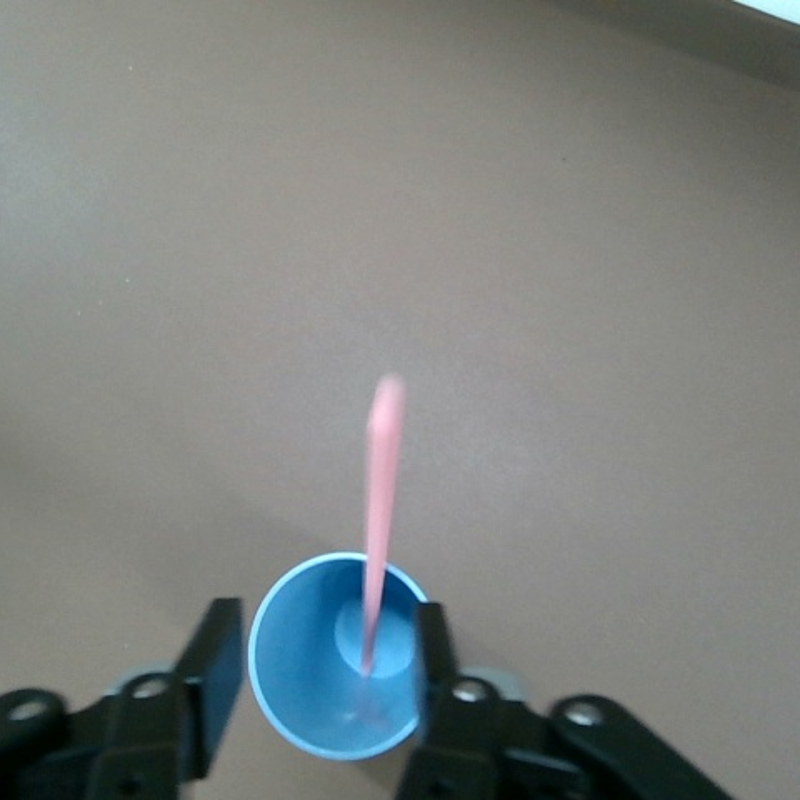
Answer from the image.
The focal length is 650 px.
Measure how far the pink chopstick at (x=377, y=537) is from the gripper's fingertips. roughly 13.8 cm
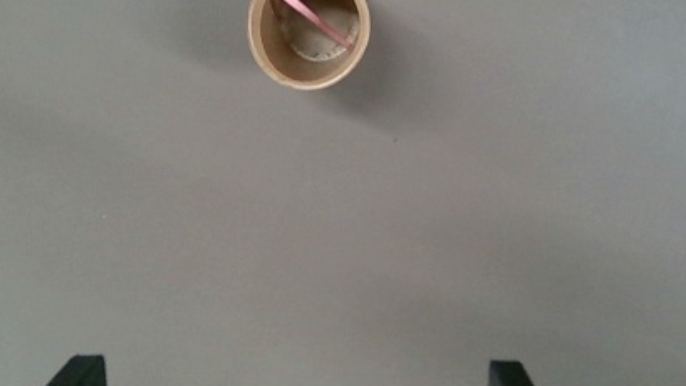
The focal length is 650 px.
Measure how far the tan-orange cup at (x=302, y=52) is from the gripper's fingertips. roughly 39.8 cm
